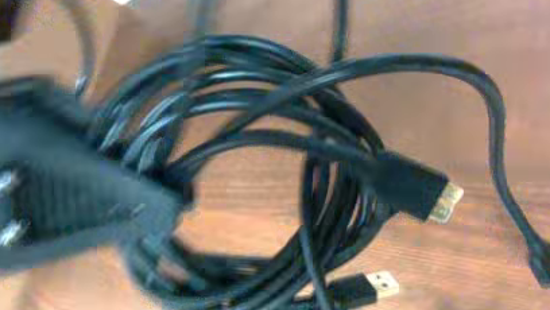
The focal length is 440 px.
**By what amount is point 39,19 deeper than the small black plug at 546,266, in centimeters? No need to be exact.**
61

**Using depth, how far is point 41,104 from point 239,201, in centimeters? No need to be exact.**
30

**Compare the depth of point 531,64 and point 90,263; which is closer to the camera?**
point 531,64

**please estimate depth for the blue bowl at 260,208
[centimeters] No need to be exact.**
not found

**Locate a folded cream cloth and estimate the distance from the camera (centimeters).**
can't see any folded cream cloth

